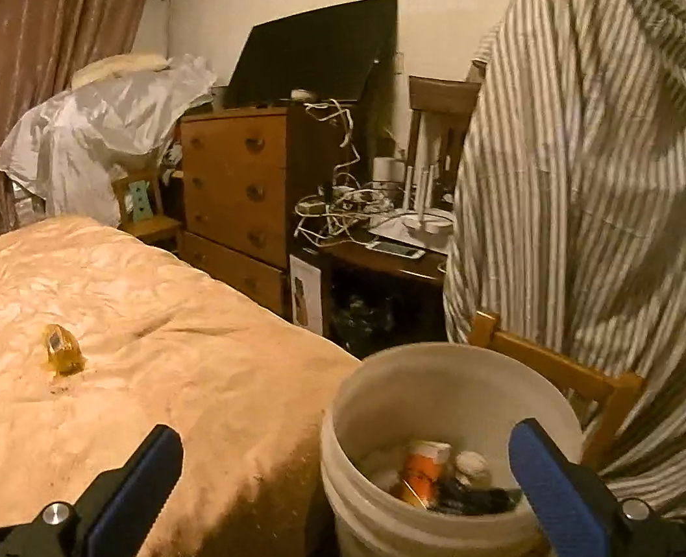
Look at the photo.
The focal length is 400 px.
Measured from the camera, the farther of the surface at <507, 484> and the surface at <202, 234> is the surface at <202, 234>.
Relative to the camera, the surface at <433, 23> sits at a depth of one thousand two hundred eighteen millimetres.
Along the camera's viewing axis, the surface at <229, 342> is four hundred ninety-seven millimetres out.
From the lens, the surface at <366, 332> is about one thousand seventy-four millimetres away.
Relative to the camera, the surface at <350, 485> sits at a depth of two hundred eighty-three millimetres.
Looking through the camera, the surface at <151, 16> is about two thousand one hundred ninety-two millimetres away.
